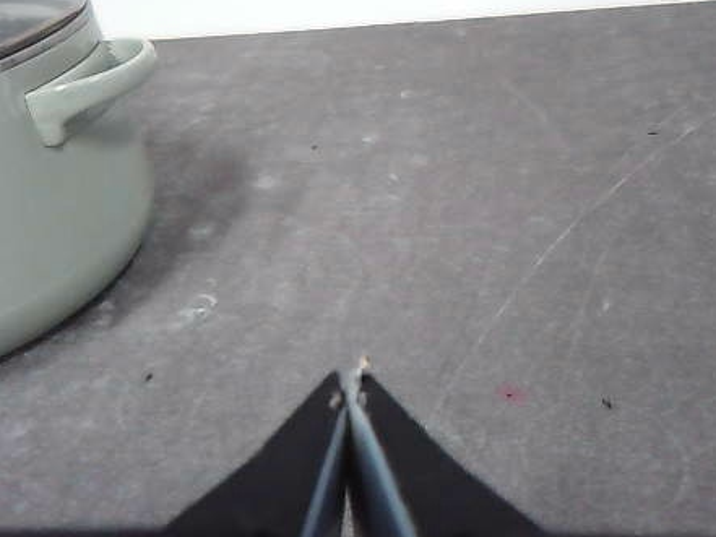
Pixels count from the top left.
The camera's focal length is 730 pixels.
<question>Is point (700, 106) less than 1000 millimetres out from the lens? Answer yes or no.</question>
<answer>Yes.</answer>
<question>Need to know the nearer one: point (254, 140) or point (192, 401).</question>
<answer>point (192, 401)</answer>
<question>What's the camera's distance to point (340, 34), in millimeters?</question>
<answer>730</answer>
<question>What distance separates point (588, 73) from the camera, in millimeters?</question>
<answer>570</answer>
